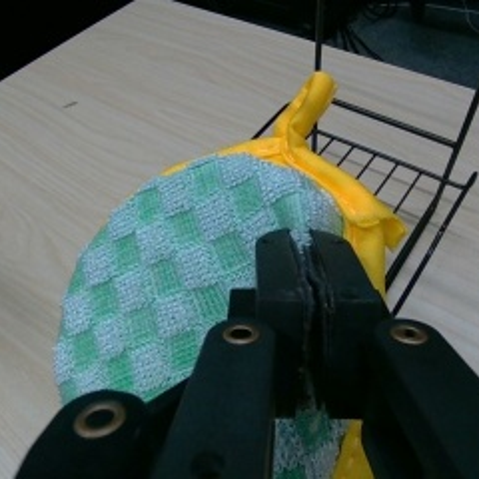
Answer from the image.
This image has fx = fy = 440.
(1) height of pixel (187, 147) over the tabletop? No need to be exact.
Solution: Relative to the tabletop, the height of pixel (187, 147) is 0 mm.
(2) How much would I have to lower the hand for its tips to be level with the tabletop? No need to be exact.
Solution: The tool tip's height over the tabletop is 166 mm.
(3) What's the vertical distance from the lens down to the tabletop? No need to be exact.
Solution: The camera is 261 mm above the tabletop.
